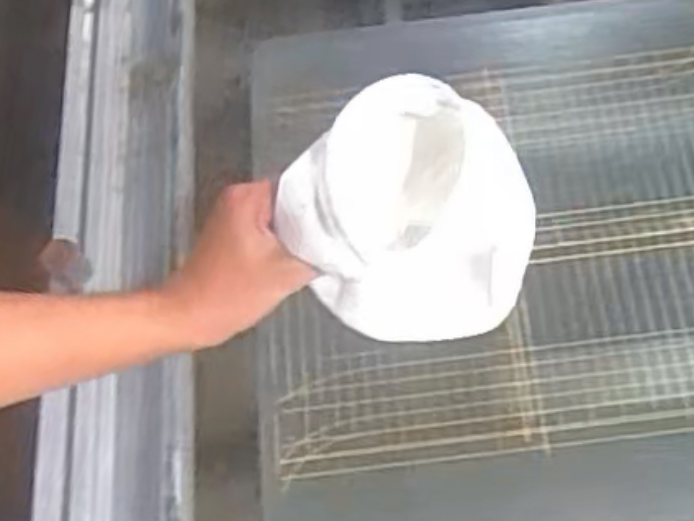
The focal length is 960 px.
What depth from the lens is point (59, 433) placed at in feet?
2.066

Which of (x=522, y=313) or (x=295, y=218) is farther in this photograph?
(x=522, y=313)

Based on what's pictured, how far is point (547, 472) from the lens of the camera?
595 mm

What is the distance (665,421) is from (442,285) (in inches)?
6.50

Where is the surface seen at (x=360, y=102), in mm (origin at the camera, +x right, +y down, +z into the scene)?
(9, -89, 534)

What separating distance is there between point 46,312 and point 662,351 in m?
0.369

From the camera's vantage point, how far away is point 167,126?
2.392 feet

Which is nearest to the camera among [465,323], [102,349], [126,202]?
[102,349]

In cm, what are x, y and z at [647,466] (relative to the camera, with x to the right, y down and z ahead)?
(18.5, 12.5, 58.4)

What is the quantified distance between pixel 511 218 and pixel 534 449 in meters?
0.161

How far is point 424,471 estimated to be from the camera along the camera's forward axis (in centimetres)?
60.3

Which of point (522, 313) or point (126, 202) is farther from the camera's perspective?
point (126, 202)

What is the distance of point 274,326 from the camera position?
0.634 metres

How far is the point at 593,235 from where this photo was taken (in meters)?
0.643

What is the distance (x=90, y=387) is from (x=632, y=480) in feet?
1.129

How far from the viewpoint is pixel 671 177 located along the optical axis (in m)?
0.669

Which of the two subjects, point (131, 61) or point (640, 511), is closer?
point (640, 511)

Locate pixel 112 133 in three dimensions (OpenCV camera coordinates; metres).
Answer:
(-0.174, -0.096, 0.731)

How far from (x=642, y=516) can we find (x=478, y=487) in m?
0.100

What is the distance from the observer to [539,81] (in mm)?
701

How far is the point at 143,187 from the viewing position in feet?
2.372

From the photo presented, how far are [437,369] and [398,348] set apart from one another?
0.029 metres

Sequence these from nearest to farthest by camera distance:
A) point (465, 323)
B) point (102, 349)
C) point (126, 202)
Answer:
point (102, 349) → point (465, 323) → point (126, 202)
